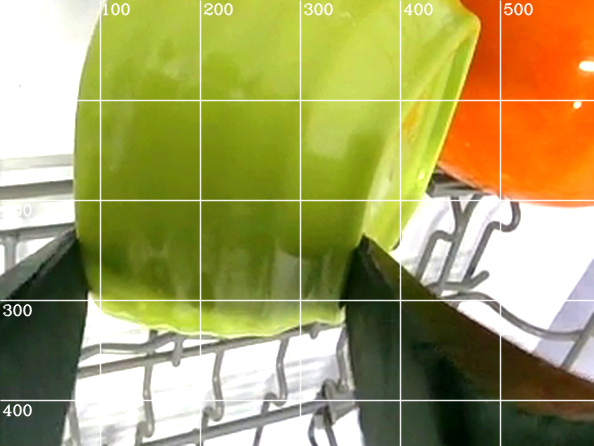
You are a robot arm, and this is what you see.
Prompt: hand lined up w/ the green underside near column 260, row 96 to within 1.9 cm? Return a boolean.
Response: false

